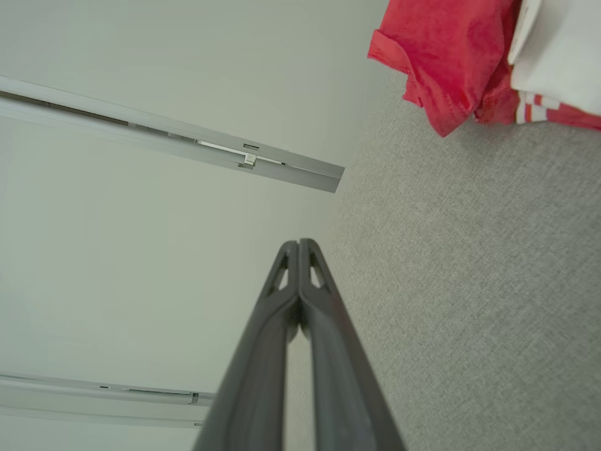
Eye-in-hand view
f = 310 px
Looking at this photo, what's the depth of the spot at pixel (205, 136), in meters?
0.685
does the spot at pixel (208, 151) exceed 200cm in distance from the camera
no
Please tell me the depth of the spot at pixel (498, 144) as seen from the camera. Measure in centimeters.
18.2
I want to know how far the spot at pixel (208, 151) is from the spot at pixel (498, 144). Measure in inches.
25.0
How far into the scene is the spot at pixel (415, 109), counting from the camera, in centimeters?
27.5
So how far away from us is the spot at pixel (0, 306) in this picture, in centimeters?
89.2
